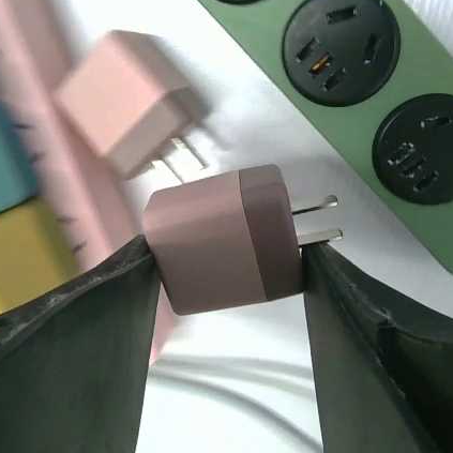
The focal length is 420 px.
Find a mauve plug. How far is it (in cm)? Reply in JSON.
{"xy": [210, 233], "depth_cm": 12.4}
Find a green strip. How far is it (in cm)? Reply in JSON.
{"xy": [413, 68], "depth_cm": 13.2}
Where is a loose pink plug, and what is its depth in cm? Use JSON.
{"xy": [119, 100], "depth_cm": 15.8}
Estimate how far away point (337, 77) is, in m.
0.135
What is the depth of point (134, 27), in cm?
17.4
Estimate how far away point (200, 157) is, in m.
0.186
